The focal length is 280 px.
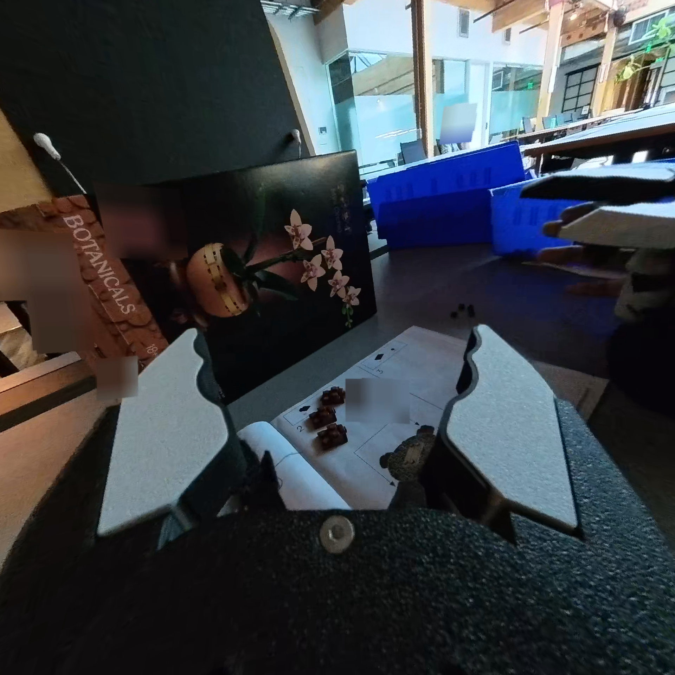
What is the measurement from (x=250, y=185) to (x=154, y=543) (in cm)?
24.6

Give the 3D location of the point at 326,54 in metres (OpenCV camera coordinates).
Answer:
(-0.171, -4.504, 4.504)

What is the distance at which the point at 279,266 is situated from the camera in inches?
10.57

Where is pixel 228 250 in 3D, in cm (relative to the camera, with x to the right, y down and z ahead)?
(-9.0, -7.2, 23.5)

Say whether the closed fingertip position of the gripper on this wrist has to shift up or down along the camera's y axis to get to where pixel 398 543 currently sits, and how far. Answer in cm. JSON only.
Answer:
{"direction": "down", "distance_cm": 4.4}

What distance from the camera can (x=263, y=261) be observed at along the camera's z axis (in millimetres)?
257

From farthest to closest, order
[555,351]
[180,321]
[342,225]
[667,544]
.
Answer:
[342,225]
[555,351]
[180,321]
[667,544]

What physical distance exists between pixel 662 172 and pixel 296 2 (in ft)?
19.990

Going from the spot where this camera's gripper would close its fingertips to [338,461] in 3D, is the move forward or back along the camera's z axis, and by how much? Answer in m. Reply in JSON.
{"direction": "forward", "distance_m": 0.052}

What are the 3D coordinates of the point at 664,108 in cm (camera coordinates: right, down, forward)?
(218.8, -152.8, 189.2)

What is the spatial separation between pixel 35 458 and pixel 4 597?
313mm

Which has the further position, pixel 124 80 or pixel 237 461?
pixel 124 80

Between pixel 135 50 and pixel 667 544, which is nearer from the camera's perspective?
pixel 667 544

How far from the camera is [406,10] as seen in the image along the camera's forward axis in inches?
175.32

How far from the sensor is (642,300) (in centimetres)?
19.1

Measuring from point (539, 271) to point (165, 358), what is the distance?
47.3 cm

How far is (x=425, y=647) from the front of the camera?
1.50 inches

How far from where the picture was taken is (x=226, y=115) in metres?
0.323

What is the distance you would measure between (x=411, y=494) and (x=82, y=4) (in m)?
0.449

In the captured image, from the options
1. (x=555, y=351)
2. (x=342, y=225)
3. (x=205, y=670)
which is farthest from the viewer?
(x=342, y=225)

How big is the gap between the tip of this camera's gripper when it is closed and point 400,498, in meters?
0.096

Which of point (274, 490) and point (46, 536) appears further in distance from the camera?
point (274, 490)

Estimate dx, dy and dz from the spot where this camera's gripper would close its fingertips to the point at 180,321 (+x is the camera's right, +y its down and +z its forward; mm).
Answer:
(-126, -4, 83)

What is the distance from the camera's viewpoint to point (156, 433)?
2.88 inches

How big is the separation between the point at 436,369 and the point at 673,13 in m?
8.766

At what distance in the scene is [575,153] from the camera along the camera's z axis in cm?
133.6

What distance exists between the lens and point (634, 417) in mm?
184
